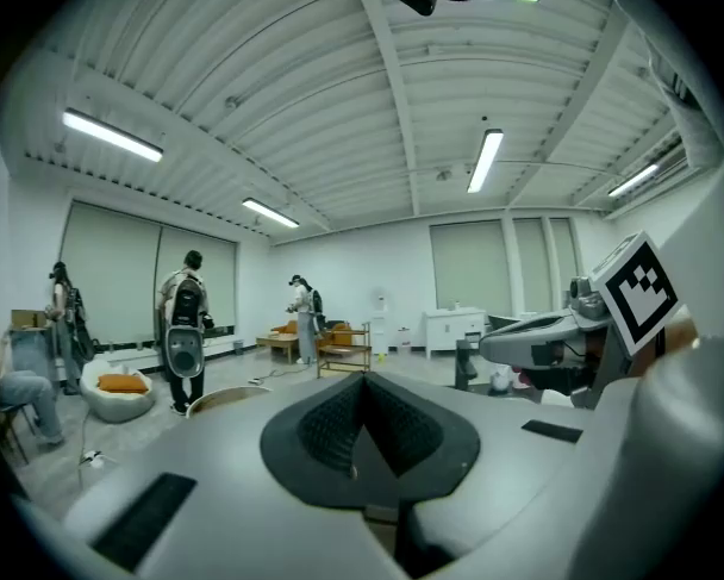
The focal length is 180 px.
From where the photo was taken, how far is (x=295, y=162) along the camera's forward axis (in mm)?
1969

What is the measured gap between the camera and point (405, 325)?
3581 mm

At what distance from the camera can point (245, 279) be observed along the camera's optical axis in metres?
3.866

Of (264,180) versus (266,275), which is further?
(266,275)

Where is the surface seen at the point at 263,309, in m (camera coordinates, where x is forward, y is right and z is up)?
(4.336, -2.551, -0.506)

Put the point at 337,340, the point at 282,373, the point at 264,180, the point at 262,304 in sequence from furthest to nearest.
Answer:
the point at 262,304 > the point at 337,340 > the point at 282,373 > the point at 264,180

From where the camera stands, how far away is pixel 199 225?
2.716 metres

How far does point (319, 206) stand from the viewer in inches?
127.76

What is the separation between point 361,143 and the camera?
5.761 ft

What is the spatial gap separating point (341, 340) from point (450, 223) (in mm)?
3333

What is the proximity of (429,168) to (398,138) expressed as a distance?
630mm

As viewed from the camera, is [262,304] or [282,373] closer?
[282,373]

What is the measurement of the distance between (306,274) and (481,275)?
392.0 cm

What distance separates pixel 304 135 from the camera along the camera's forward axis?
1.545m

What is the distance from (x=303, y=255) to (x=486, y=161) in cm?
409.0

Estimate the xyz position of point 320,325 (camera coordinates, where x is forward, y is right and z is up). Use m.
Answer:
(3.109, -0.725, -0.634)

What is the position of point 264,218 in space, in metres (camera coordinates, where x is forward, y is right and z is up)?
(3.468, -2.107, 1.544)

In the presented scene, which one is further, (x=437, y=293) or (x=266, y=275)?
(x=266, y=275)

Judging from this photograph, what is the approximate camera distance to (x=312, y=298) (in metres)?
3.064

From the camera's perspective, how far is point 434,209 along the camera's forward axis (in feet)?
10.896

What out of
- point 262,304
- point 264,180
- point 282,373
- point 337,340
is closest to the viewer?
point 264,180

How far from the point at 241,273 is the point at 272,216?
193.7cm

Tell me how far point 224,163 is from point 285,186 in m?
1.047
